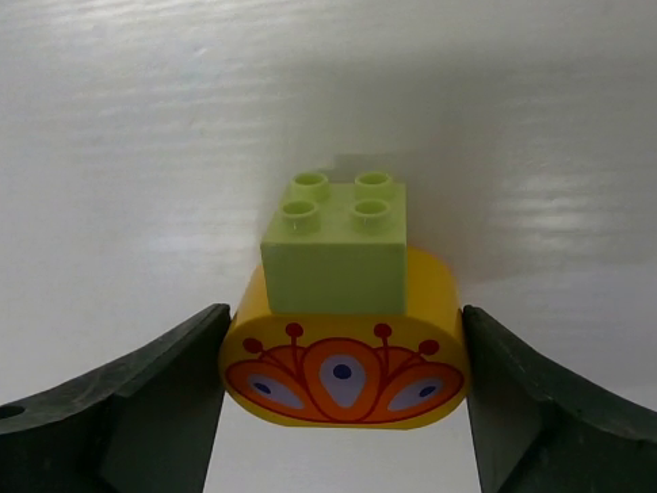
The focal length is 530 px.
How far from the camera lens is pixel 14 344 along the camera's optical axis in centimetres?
19.8

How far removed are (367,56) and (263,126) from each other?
0.033m

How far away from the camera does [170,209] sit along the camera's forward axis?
16.1 centimetres

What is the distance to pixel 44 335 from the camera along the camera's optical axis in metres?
0.193

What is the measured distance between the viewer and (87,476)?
0.075 m

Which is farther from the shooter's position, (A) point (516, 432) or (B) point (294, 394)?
(B) point (294, 394)

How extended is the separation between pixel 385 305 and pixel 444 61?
6.2cm

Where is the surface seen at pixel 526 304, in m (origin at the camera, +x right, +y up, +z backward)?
(0.061, -0.018, -0.159)

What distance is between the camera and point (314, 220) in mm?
116

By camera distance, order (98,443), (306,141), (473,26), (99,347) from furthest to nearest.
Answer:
1. (99,347)
2. (306,141)
3. (473,26)
4. (98,443)

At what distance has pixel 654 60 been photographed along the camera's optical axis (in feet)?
0.398

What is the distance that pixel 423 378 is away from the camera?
0.411 ft

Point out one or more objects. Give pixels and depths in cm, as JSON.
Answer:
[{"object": "lime green brick", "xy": [336, 248], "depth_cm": 11.1}, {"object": "orange-yellow brick", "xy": [343, 369], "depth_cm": 12.6}]

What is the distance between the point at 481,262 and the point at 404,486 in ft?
0.349

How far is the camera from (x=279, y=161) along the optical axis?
0.486 feet

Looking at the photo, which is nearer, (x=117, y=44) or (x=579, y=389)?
(x=579, y=389)

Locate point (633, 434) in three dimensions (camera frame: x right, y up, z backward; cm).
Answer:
(3.7, -2.3, -6.1)
